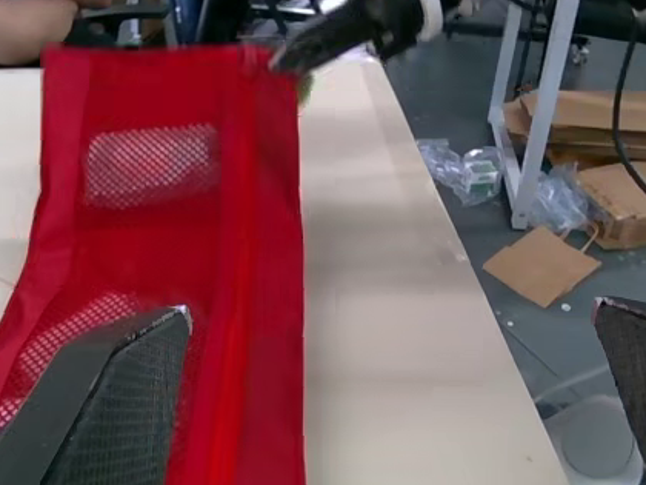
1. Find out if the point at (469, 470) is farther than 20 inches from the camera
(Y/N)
N
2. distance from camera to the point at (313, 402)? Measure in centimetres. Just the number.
31.1
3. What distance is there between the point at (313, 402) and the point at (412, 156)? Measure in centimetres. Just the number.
26.8
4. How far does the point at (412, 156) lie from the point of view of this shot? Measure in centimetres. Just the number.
51.4
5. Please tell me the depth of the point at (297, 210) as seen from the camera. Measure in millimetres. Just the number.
385
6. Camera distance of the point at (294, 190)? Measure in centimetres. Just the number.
38.9
